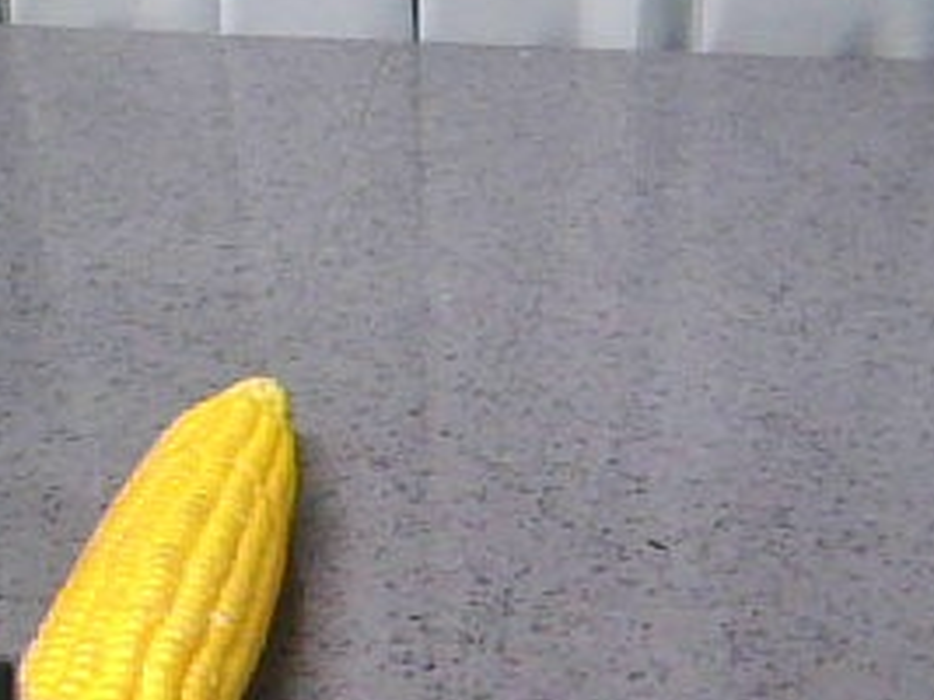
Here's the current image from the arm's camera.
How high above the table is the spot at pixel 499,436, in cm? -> 0.0 cm.
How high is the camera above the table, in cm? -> 29.3 cm.
